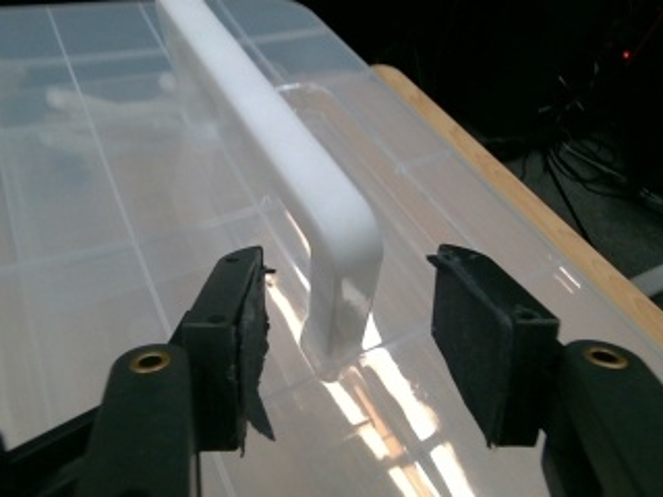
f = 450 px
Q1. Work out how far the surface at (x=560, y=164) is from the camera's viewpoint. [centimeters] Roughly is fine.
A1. 169

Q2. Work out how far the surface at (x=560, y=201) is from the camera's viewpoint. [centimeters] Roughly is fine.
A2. 155

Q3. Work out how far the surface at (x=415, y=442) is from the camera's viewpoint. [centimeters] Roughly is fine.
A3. 29

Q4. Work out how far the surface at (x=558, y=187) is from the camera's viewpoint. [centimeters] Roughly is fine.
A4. 159

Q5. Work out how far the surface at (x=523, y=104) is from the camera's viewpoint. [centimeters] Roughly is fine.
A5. 152

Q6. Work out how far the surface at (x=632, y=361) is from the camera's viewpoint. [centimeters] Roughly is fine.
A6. 7

